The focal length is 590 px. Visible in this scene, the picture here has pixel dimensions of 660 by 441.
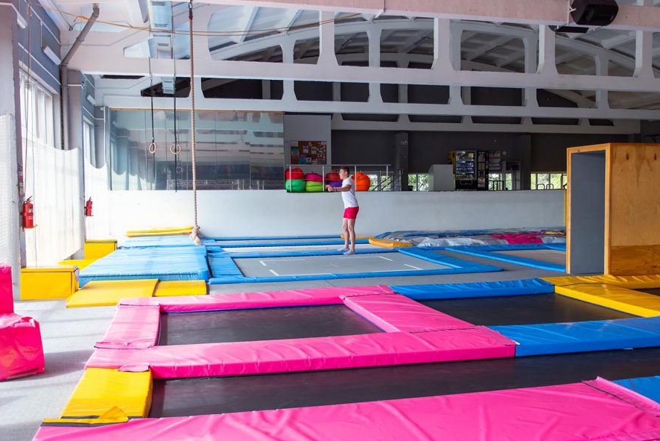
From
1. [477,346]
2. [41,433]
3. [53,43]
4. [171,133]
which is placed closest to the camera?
[41,433]

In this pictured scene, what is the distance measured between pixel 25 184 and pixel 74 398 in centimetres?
464

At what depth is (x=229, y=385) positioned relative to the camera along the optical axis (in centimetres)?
313

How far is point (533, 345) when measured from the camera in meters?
3.64

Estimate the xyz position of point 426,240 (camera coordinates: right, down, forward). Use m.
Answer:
(1.79, 0.37, 10.85)

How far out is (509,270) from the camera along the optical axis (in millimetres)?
7493

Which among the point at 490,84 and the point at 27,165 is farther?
the point at 490,84

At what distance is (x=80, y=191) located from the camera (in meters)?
9.68

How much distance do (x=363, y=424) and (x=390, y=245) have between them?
826 centimetres

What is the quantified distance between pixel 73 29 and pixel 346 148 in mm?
10906

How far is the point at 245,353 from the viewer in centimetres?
348

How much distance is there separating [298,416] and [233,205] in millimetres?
11051

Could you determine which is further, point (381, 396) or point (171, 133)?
point (171, 133)

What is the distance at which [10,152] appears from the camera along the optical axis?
5.83 m

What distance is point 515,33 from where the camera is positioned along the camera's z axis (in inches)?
589

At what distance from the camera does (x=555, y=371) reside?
3.29 m

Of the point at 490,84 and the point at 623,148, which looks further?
the point at 490,84

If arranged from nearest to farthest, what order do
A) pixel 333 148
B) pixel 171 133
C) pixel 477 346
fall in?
pixel 477 346
pixel 171 133
pixel 333 148

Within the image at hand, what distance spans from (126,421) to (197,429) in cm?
33

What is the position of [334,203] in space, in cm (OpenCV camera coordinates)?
(12, -40, 1378)

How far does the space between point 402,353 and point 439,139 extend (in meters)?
17.5

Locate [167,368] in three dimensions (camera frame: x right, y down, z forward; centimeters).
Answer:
(-89, 81, 324)

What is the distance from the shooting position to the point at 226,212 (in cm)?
1333
